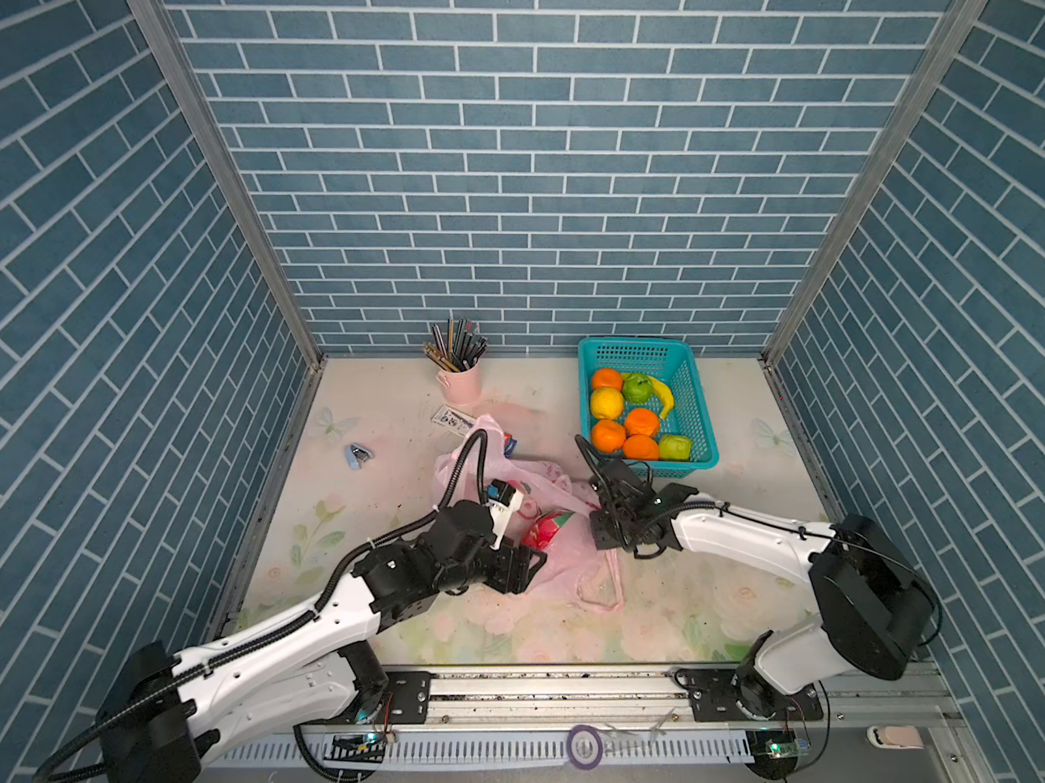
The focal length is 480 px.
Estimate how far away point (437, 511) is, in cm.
58.3
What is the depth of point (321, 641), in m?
0.48
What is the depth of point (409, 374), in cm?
121.6
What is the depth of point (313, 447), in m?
1.06
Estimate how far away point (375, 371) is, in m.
1.22
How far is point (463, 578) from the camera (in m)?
0.63
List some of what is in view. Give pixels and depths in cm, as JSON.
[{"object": "green pepper in basket", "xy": [638, 386], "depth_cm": 109.7}, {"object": "pink pencil cup", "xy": [460, 388], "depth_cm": 108.1}, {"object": "small blue clip", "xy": [355, 453], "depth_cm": 102.3}]
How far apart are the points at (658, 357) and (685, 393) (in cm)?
11.6
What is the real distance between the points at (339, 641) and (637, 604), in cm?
53.4
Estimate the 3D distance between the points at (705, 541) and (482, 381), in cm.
69.9
